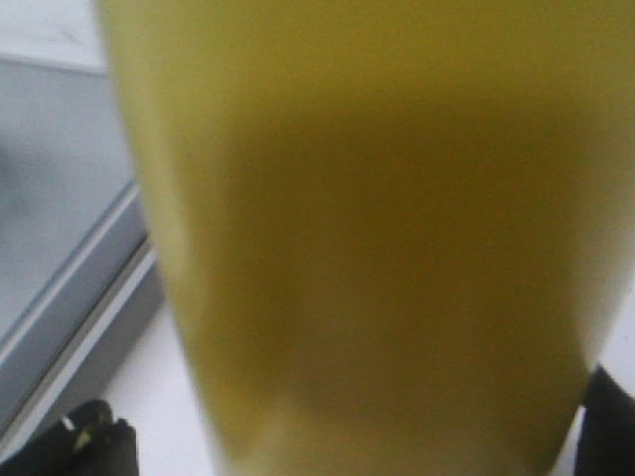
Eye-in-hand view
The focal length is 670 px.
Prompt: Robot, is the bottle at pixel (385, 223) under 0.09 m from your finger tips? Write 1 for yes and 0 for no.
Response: 1

